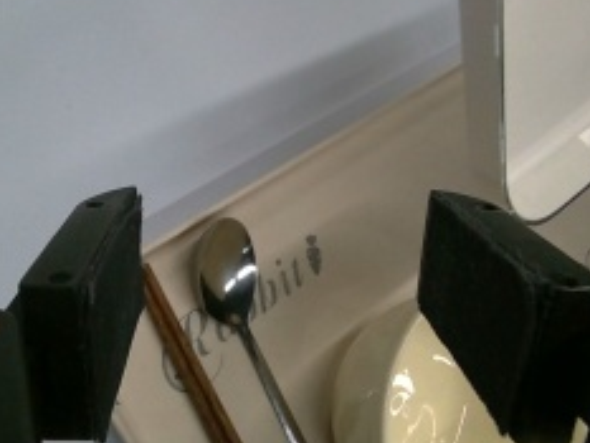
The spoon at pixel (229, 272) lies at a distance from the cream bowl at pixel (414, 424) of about 138 millimetres.
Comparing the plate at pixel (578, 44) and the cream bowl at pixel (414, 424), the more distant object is the cream bowl.
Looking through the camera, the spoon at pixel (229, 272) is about 242 millimetres away.
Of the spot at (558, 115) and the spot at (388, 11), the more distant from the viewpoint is the spot at (388, 11).
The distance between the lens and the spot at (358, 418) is 230 millimetres.
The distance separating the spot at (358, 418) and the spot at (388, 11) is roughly 243 millimetres.
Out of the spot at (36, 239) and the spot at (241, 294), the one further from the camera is the spot at (241, 294).
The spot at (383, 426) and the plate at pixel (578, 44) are 176 millimetres apart.
